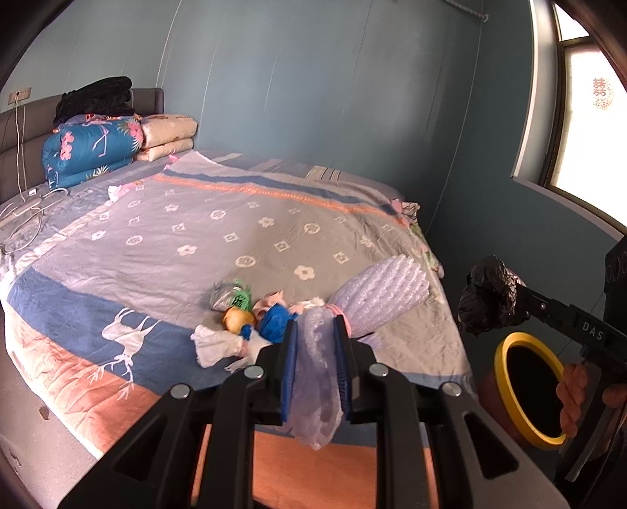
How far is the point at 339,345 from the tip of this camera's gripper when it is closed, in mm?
35

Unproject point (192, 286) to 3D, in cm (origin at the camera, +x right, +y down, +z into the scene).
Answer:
(-23.1, 3.8, 41.8)

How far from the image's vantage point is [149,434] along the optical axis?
4.6 cm

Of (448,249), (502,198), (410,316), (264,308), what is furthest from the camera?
(448,249)

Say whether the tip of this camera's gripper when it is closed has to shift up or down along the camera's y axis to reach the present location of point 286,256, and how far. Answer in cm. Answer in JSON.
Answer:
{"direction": "up", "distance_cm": 5.8}

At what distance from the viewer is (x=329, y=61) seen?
1259 mm

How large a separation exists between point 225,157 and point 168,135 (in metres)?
0.495

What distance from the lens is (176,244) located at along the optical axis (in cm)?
51.2

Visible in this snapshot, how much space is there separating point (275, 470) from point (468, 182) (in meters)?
1.583

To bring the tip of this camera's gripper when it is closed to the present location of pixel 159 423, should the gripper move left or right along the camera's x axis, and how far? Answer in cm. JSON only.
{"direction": "left", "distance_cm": 4.7}

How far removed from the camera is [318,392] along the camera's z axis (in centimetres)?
10.5

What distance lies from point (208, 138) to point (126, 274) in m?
1.812

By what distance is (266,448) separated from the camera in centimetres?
20.4

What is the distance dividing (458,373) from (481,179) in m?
1.168

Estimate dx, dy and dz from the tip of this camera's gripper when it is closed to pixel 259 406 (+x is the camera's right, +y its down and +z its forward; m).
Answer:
(-0.018, 0.011, -0.062)

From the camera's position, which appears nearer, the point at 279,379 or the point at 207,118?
the point at 279,379

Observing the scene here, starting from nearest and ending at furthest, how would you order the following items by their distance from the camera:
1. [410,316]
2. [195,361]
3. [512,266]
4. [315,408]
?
[315,408] < [195,361] < [410,316] < [512,266]

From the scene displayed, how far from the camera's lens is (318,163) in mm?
1689

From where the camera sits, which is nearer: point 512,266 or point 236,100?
point 512,266

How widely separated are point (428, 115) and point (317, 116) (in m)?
0.811

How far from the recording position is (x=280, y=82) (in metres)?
1.405

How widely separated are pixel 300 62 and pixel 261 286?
174.4cm

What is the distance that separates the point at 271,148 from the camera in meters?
1.689

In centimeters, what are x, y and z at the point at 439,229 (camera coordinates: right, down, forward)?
(88.5, -26.0, 151.6)

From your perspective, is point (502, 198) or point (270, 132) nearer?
point (502, 198)

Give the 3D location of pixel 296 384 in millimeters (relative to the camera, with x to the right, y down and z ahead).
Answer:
(-8, 57, 106)

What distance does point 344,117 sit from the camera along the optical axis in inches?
58.08
